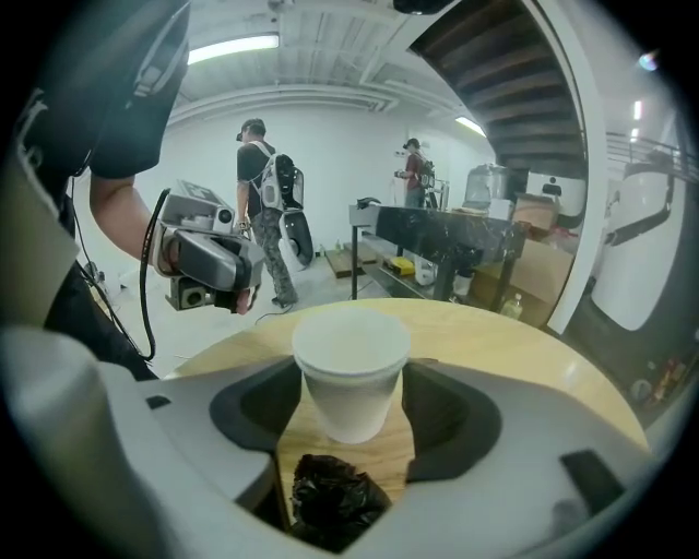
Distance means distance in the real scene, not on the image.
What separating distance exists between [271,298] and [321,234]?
1442 millimetres

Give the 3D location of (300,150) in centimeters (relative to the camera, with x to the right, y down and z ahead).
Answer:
(-73.4, -192.0, 206.7)

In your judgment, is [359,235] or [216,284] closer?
[216,284]

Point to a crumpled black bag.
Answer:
[329,497]

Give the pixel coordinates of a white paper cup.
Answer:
[350,372]

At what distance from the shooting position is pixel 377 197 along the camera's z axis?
8.848ft

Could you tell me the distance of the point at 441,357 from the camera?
0.168 meters

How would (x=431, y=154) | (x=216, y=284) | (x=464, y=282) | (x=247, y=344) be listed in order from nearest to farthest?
(x=216, y=284), (x=247, y=344), (x=464, y=282), (x=431, y=154)

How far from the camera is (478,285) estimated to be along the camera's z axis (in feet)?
2.977

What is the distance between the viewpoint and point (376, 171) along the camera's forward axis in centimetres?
251.0

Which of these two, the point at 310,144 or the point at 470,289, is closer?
the point at 470,289

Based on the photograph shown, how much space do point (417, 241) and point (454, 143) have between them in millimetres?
3950

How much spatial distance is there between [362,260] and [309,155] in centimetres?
180.9

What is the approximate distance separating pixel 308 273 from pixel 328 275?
298mm

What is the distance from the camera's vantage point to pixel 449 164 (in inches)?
108.25

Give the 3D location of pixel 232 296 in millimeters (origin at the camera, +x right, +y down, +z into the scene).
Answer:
(-136, 21, 167)

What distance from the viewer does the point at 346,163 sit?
2.332 metres

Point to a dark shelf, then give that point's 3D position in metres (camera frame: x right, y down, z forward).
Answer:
(437, 252), at (0.248, -0.072, 0.436)

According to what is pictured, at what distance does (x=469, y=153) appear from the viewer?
2721 mm

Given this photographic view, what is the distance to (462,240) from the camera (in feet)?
1.251
